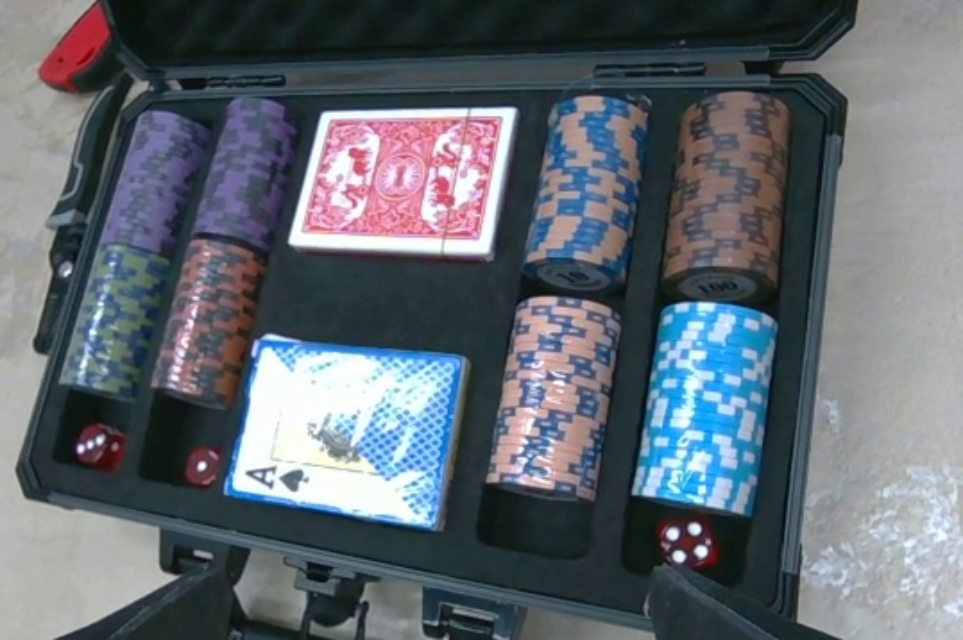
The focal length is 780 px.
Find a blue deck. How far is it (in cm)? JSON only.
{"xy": [346, 428], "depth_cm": 29.8}
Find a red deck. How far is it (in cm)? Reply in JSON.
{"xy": [403, 181], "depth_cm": 32.2}
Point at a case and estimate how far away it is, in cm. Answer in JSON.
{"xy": [808, 306], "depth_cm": 26.8}
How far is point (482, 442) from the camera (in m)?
0.289
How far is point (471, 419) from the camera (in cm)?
29.3
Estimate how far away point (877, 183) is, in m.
0.319
